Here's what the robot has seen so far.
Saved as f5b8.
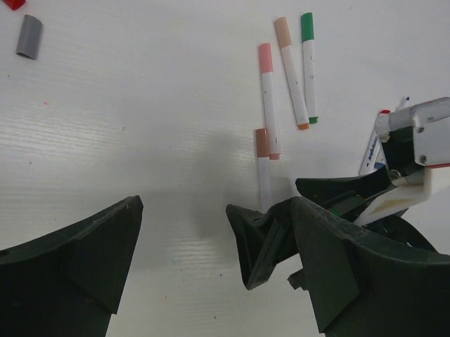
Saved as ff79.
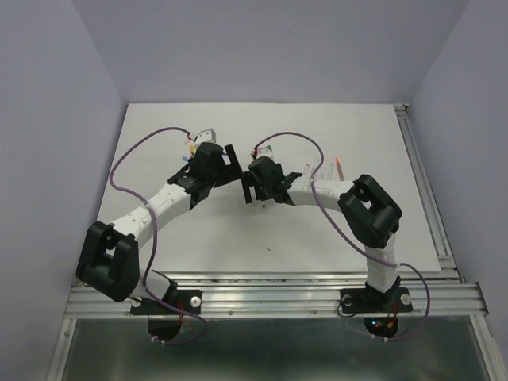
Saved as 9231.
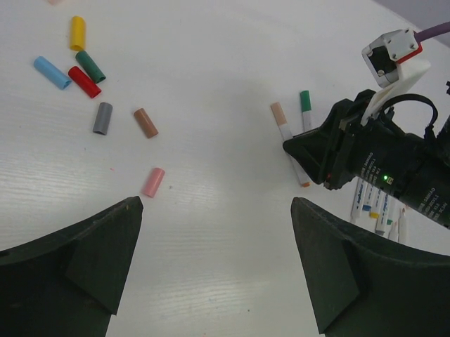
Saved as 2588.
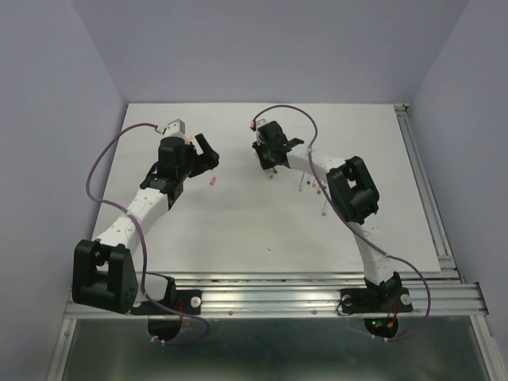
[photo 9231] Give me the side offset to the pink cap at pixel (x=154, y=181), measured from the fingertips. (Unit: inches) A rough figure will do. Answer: left 3 in
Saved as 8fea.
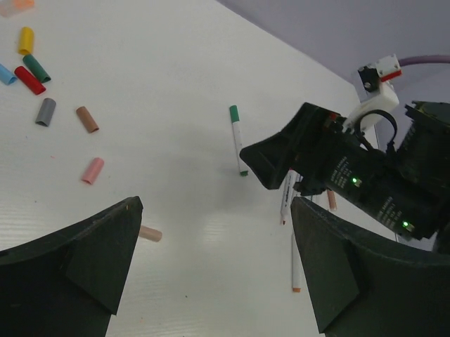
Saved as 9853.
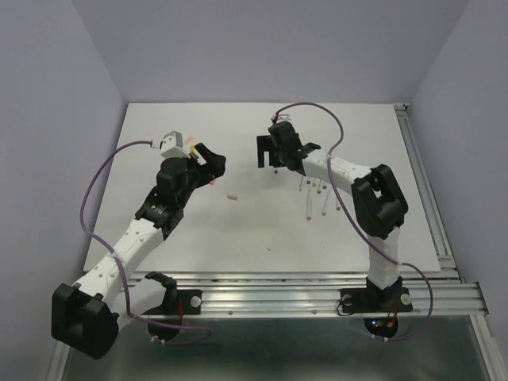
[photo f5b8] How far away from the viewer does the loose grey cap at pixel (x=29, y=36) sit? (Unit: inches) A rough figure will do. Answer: 8 in
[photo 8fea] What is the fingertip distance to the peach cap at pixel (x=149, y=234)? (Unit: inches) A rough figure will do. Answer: 8 in
